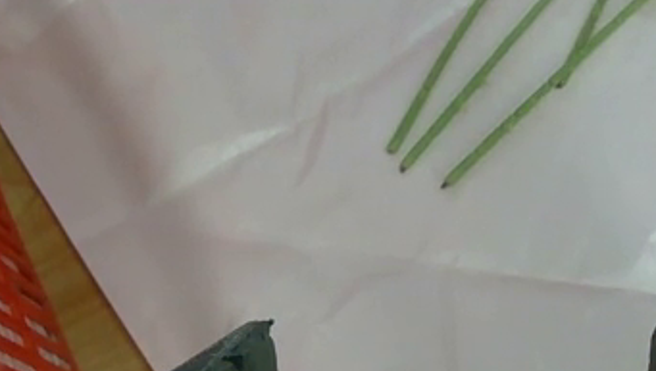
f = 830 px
* **distant one of the spot at (364, 4), the spot at (4, 335):** The spot at (364, 4).
* **distant one of the spot at (591, 198), the spot at (137, 33):** The spot at (137, 33).
* **the spot at (87, 189) camera distance:** 44cm.
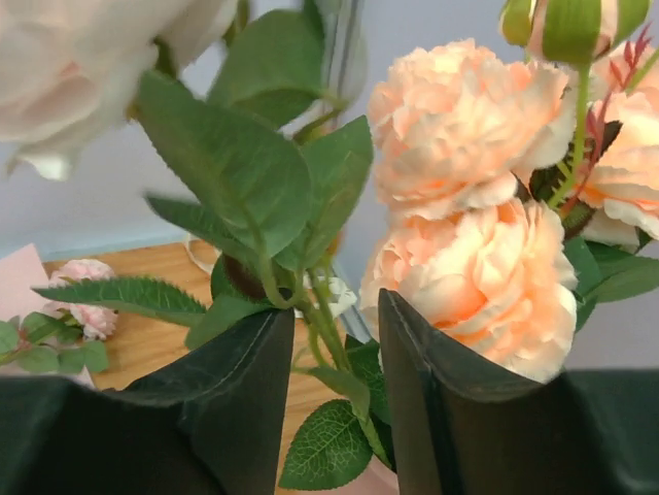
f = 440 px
* **distant one of the spot at (255, 41), the spot at (92, 337):** The spot at (92, 337).
* **distant one of the spot at (183, 22), the spot at (194, 378):** The spot at (183, 22).
* **the spot at (337, 220) camera distance:** 13cm.
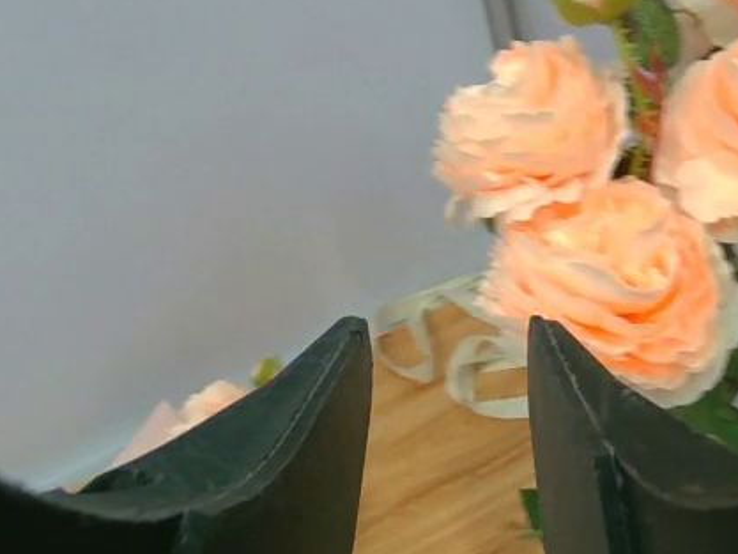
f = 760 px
* **distant one of the spot at (416, 7), the spot at (485, 96):** The spot at (416, 7).
* **distant one of the spot at (169, 195), the spot at (653, 186):** The spot at (169, 195).
* **the spot at (390, 438) camera distance:** 69cm.
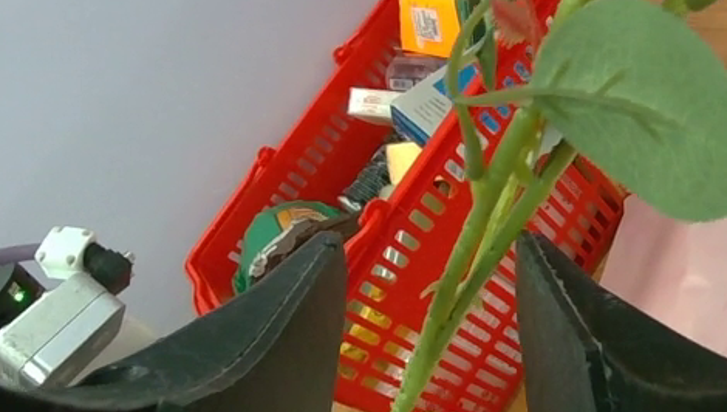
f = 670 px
* **distant one of the spot at (138, 5), the spot at (402, 104):** The spot at (138, 5).
* **distant one of the spot at (651, 185), the spot at (238, 138):** The spot at (238, 138).
* **the spot at (712, 205) camera distance:** 8cm.
